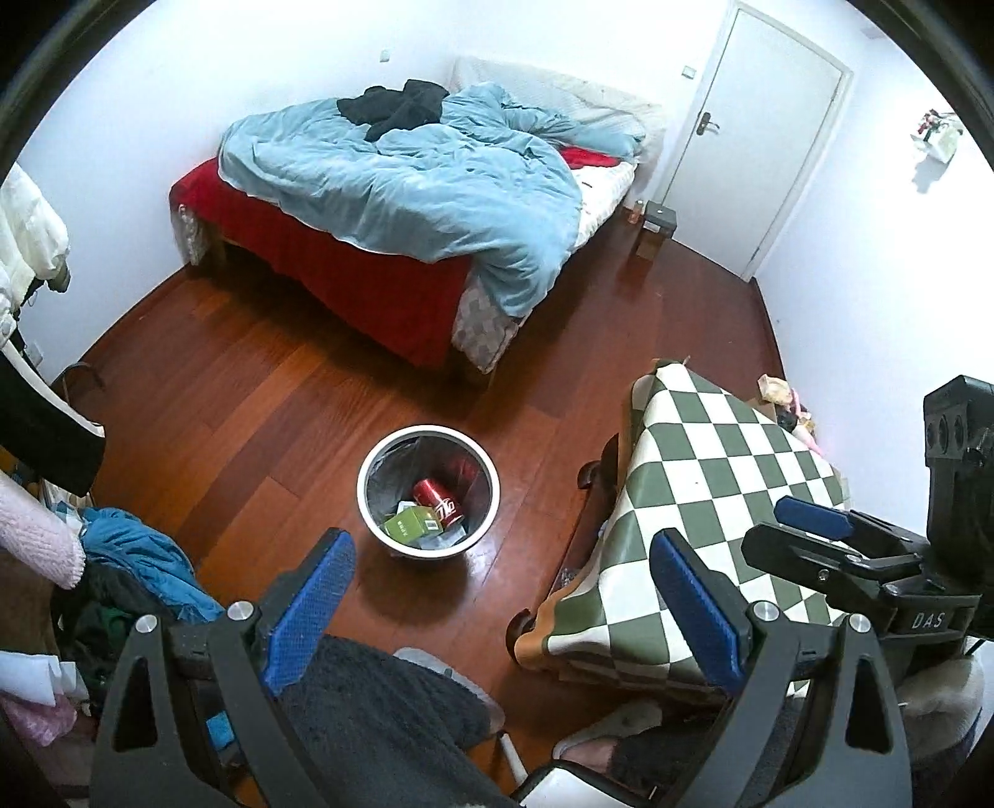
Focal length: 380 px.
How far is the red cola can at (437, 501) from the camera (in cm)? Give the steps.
Real span ≈ 11.7 cm
Edge pixels: (417, 482), (459, 522)
Span in the image = √((459 − 417)² + (522 − 482)²) = 58 px
Distance from the camera = focal length × real span / span in the image = 380 × 11.7 / 58 = 76.7 cm
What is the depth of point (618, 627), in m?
0.387
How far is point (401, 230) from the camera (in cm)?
73.5
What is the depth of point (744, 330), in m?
1.770
